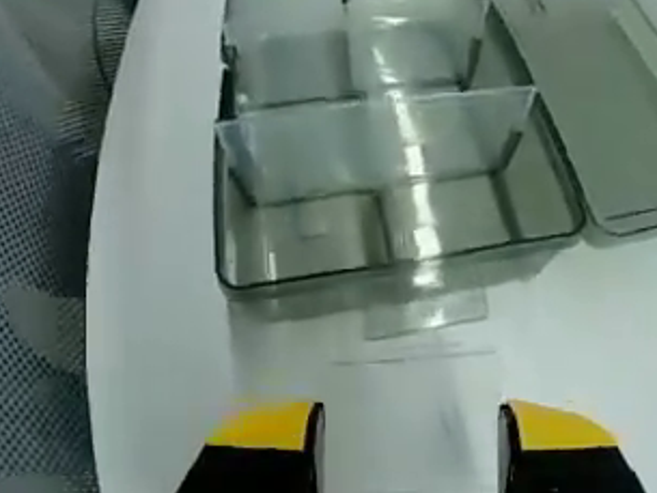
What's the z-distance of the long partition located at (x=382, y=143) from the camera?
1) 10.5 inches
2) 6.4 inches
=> 2)
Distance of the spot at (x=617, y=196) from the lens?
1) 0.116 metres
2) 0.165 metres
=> 2)
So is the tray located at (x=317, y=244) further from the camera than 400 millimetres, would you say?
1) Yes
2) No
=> 2)
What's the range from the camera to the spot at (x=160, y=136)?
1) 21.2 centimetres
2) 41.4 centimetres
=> 1)
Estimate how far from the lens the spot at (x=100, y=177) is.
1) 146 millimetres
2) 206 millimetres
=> 2)
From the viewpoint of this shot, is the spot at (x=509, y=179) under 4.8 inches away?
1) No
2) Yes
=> 1)
